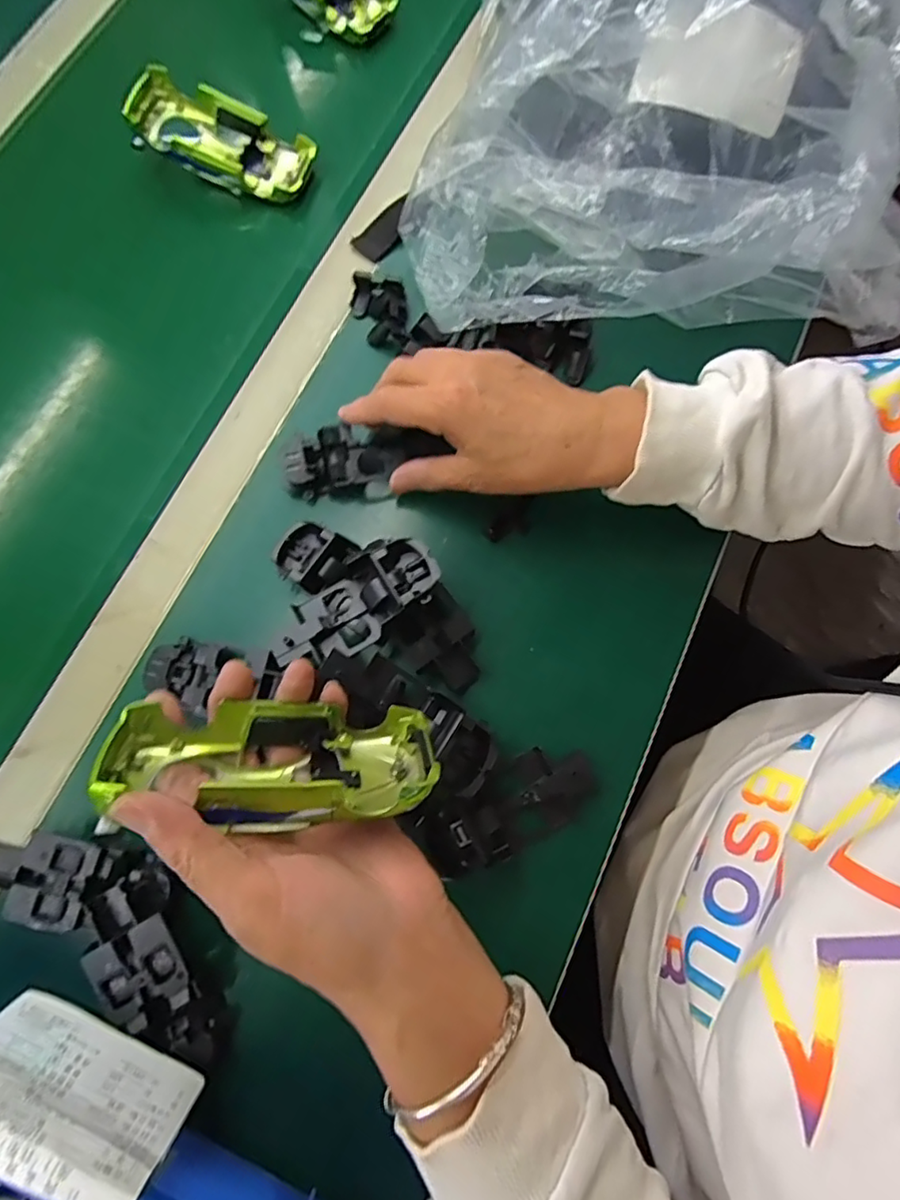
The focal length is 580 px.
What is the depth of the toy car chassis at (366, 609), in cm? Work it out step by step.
Endpoints: (279, 663), (416, 543)
Actual span: about 10.5 cm
Span in the image = sqrt((416 - 279)^2 + (663 - 543)^2) = 182 px
Distance from the camera = focal length * actual span / span in the image = 580 * 10.5 / 182 = 33.5 cm
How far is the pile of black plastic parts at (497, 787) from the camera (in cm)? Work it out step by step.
Endpoints: (403, 816), (575, 816)
Actual span: about 9.6 cm
Span in the image = 575 - 403 = 172 px
Distance from the camera = focal length * actual span / span in the image = 580 * 9.6 / 172 = 32.4 cm
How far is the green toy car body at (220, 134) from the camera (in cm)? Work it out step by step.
Endpoints: (126, 95), (309, 182)
Actual span: about 15.8 cm
Span in the image = sqrt((309 - 126)^2 + (182 - 95)^2) = 203 px
Distance from the camera = focal length * actual span / span in the image = 580 * 15.8 / 203 = 45.1 cm
